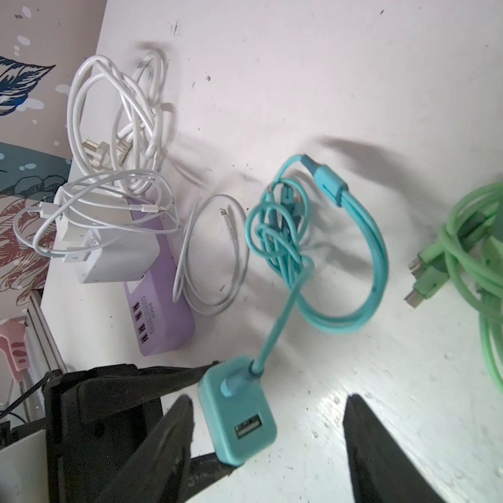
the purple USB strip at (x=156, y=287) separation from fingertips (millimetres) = 196
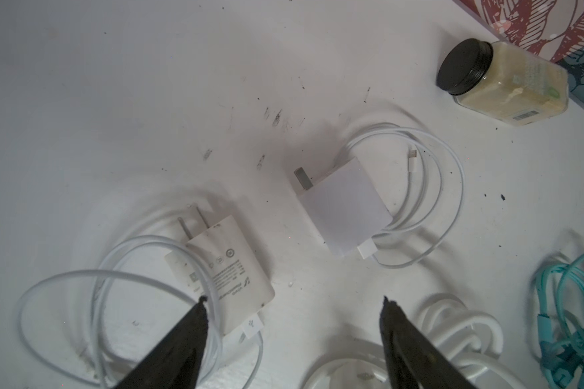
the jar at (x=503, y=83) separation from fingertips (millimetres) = 243
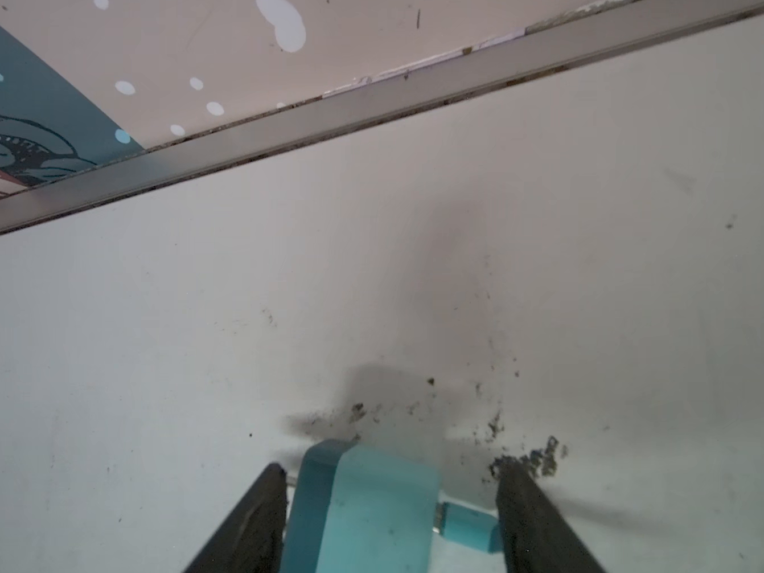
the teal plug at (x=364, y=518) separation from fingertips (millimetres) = 32
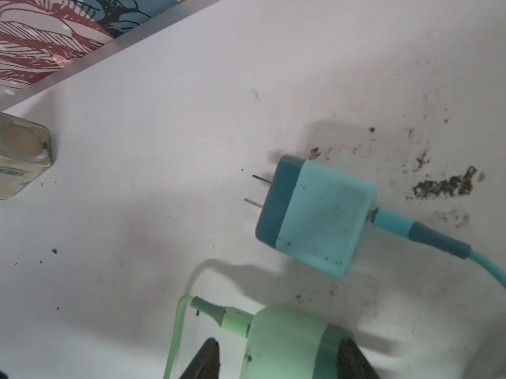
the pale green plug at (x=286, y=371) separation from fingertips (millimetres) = 20
